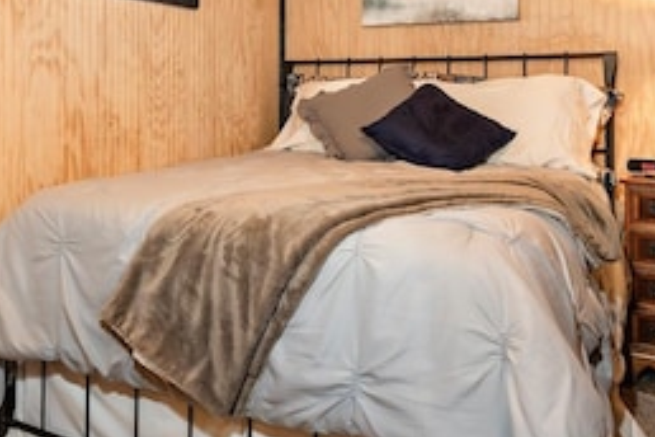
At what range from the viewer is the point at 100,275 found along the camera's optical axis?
1913 mm

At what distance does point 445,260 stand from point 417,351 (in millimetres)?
186

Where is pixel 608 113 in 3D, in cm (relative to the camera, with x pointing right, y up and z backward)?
(119, 49, -364)

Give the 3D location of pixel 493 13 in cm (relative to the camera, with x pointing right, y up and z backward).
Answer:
(79, 101, -385)

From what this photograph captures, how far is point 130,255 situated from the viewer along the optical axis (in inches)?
73.9

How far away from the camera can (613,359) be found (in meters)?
2.47

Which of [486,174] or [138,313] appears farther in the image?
[486,174]

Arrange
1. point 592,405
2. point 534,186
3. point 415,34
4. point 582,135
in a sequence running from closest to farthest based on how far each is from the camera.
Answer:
point 592,405 → point 534,186 → point 582,135 → point 415,34

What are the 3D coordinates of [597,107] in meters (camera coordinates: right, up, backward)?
(1.10, 0.49, -3.48)

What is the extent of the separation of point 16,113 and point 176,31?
1.07 m

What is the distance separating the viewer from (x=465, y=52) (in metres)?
3.94

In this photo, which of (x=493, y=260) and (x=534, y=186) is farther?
(x=534, y=186)

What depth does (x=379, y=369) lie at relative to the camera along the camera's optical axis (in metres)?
1.64

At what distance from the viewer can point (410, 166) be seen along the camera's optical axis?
121 inches

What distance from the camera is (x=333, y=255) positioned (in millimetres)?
1698

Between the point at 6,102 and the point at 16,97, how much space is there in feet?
0.17

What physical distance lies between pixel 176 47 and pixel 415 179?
1366mm

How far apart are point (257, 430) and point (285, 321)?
0.40 meters

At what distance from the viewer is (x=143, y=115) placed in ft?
10.2

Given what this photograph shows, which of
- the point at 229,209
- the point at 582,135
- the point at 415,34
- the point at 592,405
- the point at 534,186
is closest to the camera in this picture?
the point at 592,405

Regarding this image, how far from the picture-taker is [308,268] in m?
1.67

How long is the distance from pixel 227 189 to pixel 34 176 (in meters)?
0.77

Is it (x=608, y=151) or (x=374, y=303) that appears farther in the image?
(x=608, y=151)
